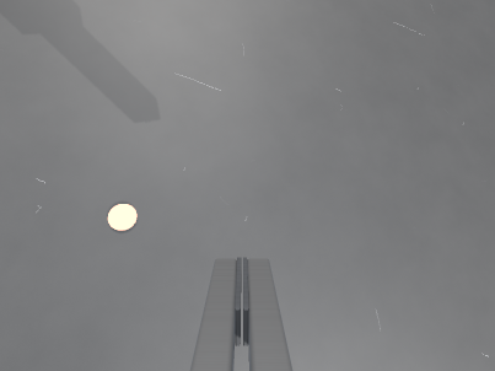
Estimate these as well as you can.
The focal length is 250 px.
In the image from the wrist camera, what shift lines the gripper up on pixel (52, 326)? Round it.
13 cm left and 7 cm down.
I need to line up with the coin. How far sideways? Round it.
My estimate is 10 cm left.
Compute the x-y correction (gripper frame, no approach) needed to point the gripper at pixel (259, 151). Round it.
2 cm right and 4 cm up in the gripper's own frame.
